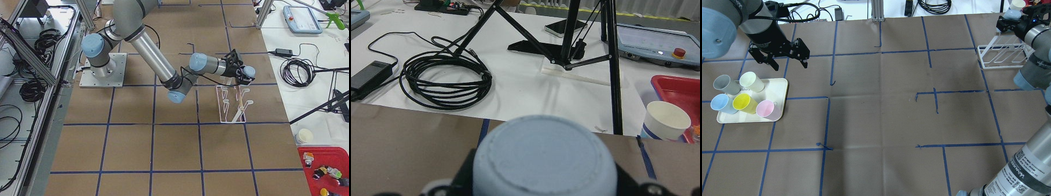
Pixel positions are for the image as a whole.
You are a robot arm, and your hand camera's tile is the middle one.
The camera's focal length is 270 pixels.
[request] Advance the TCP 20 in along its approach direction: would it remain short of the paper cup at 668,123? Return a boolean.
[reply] false
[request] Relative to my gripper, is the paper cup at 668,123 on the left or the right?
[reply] right
